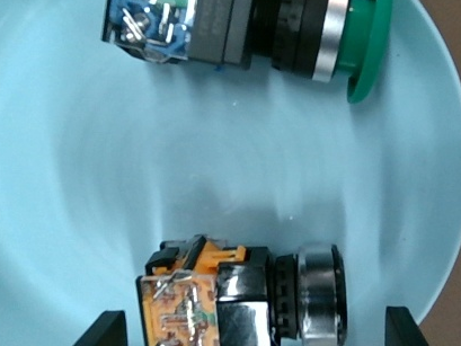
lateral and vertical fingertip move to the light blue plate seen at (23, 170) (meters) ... 0.085 to the left; 0.056 up
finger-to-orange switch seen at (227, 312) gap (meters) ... 0.029
